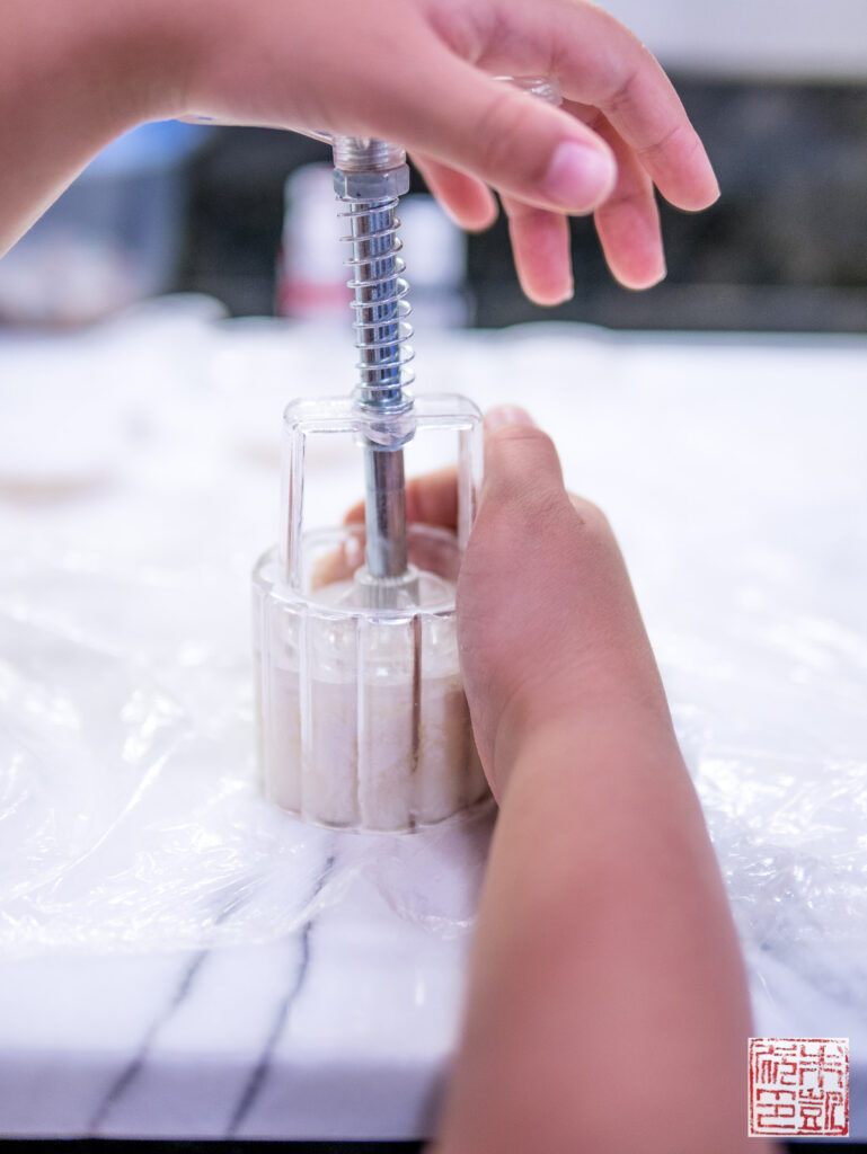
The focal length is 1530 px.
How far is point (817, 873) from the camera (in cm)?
32.2
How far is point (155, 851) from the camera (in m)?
0.326
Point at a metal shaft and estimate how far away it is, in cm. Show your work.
Pixel: (378, 337)
Edges: (368, 140), (391, 576)
Size in pixels = √((391 − 368)² + (576 − 140)²) = 437 px
Actual size ≈ 9.0 cm
Distance from the camera = focal length × actual size / size in pixels = 1530 × 9.0 / 437 = 31.5 cm
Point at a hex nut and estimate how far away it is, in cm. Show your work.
Pixel: (371, 184)
Edges: (334, 187), (408, 182)
Size in pixels = √((408 − 334)² + (187 − 182)²) = 74 px
Actual size ≈ 1.5 cm
Distance from the camera = focal length × actual size / size in pixels = 1530 × 1.5 / 74 = 31.0 cm
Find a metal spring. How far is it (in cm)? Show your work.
Pixel: (380, 302)
Edges: (371, 203), (389, 409)
Size in pixels = √((389 − 371)² + (409 − 203)²) = 207 px
Actual size ≈ 4.2 cm
Distance from the camera = focal length × actual size / size in pixels = 1530 × 4.2 / 207 = 31.0 cm
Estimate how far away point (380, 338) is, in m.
0.314
